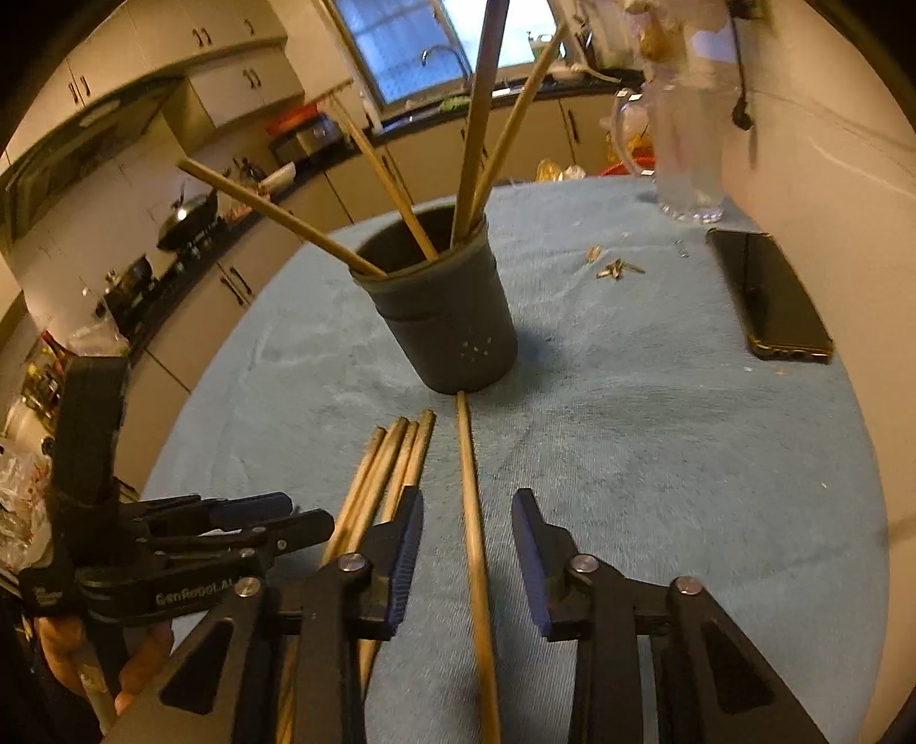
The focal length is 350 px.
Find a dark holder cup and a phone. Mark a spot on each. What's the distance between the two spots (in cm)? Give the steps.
Dark holder cup: at (443, 308), depth ≈ 17.6 cm
Phone: at (749, 252), depth ≈ 21.1 cm
Offset across the image ≈ 27.4 cm
Depth offset = 21.1 - 17.6 = 3.5 cm
Total distance = √(offset across the image² + depth offset²) = √(27.4² + 3.5²) = 27.6 cm
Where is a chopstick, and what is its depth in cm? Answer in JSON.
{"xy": [335, 249], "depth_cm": 16.2}
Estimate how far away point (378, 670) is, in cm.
13.7
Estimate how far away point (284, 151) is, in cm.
114.6
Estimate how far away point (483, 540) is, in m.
0.167
